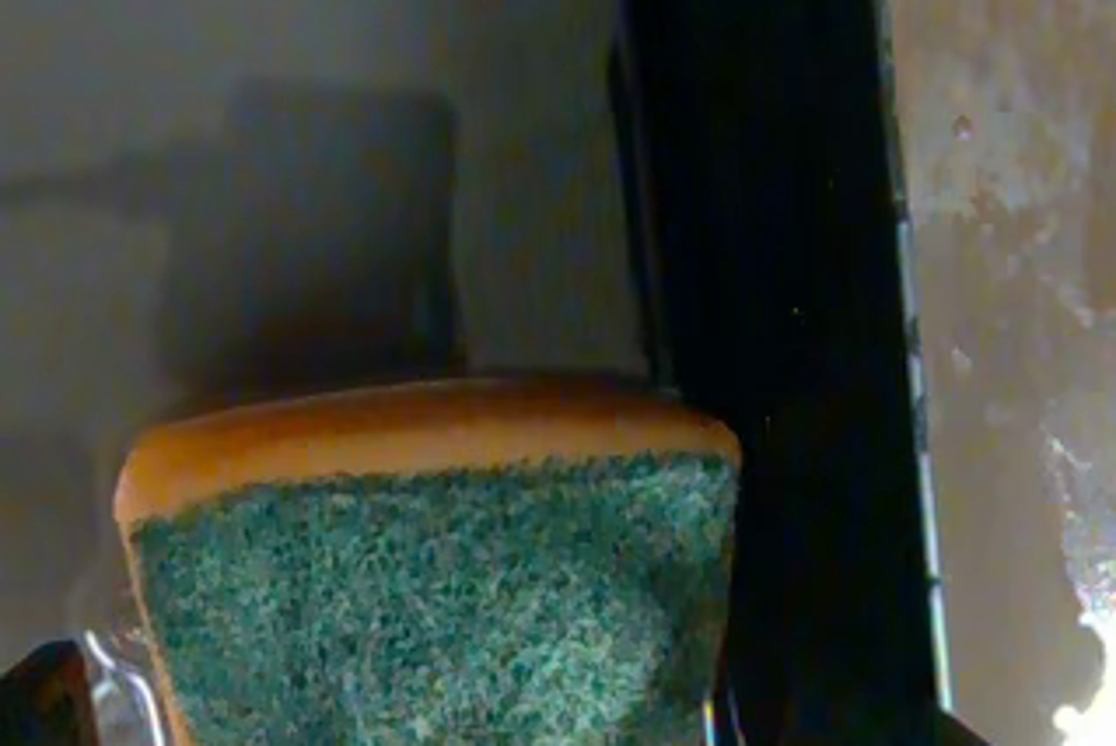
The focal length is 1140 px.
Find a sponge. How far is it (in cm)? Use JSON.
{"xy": [428, 555], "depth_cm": 9.1}
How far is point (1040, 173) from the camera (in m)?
0.125
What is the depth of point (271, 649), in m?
0.091
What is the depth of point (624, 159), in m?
0.119
